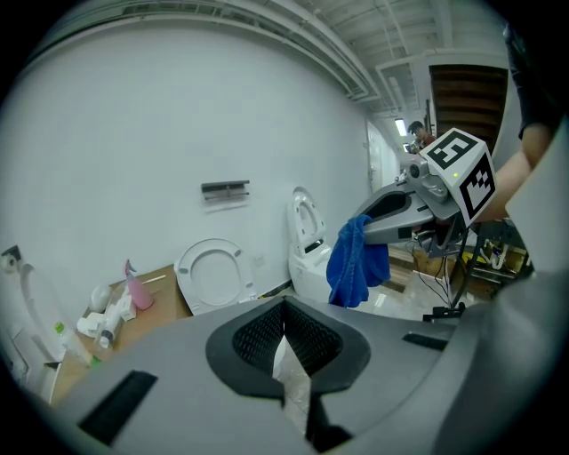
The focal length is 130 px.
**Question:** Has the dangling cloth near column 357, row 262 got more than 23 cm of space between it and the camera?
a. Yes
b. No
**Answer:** b. No

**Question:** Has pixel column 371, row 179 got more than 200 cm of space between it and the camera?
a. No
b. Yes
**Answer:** b. Yes

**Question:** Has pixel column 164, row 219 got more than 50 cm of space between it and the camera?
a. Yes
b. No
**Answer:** a. Yes

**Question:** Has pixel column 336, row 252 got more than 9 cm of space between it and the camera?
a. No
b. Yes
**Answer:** b. Yes

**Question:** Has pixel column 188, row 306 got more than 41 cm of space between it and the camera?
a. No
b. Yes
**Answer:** b. Yes

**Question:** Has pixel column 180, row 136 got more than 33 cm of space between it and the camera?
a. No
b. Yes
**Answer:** b. Yes

